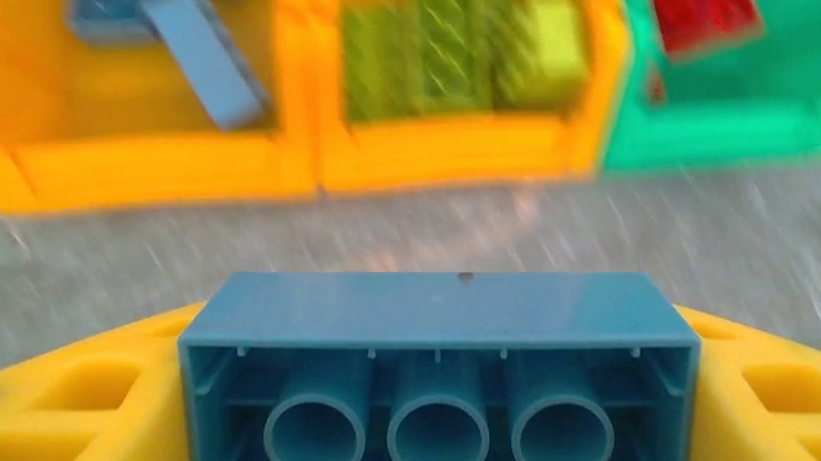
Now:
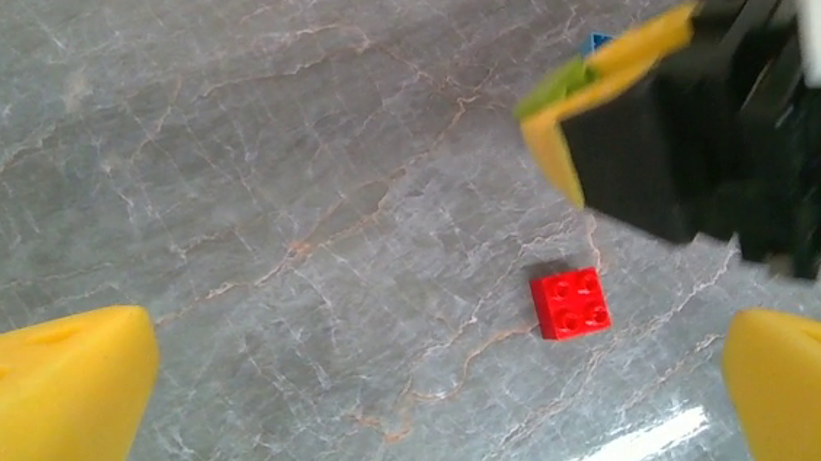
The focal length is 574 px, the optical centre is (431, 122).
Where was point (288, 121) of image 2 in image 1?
out of view
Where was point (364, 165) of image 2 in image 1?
out of view
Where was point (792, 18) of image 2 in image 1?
out of view
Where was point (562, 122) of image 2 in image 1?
out of view
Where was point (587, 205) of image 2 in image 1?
out of view
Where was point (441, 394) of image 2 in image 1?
out of view
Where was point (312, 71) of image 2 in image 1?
out of view
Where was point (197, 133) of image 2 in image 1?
out of view
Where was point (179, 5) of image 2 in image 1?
hidden
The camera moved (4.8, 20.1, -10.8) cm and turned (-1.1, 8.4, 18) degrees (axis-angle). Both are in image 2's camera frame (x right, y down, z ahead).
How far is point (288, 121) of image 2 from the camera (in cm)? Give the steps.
In image 1: out of view, so can't triangulate
Depth ≈ 31.7 cm
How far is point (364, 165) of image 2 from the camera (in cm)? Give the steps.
In image 1: out of view, so can't triangulate
Depth ≈ 31.7 cm
